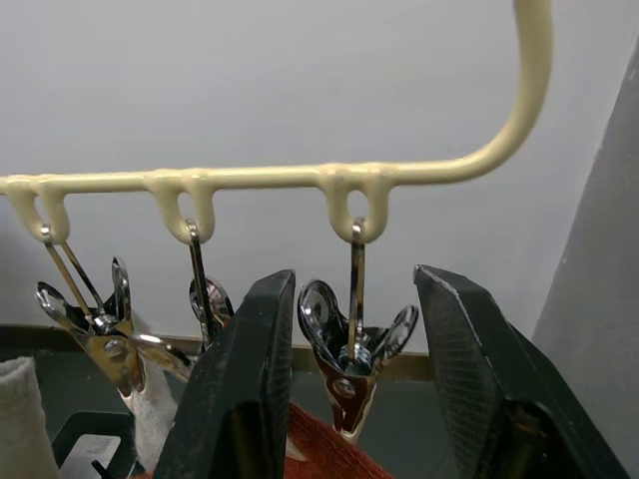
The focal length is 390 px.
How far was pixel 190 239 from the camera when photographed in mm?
137

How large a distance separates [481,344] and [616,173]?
0.743 metres

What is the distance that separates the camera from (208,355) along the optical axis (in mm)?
69

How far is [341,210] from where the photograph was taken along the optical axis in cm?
11.7

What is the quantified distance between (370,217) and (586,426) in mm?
73

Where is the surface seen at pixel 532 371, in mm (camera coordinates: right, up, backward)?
(35, -22, -64)

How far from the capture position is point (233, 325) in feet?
0.244

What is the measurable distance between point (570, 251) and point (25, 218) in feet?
2.882

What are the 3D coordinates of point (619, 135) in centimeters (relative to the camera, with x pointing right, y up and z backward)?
(48.9, 16.8, -62.9)

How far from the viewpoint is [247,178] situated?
0.118 meters

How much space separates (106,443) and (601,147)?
3.894 feet

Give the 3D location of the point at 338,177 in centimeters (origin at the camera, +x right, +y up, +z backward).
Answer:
(0.5, 1.7, -11.0)

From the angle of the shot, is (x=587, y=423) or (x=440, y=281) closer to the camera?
(x=587, y=423)

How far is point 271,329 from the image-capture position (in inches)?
2.87

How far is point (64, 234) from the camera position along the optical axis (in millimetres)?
151

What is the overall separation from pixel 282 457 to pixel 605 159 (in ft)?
2.607

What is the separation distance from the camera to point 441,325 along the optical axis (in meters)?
0.085

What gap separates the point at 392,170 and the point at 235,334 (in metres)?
0.064

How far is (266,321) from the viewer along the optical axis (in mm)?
75
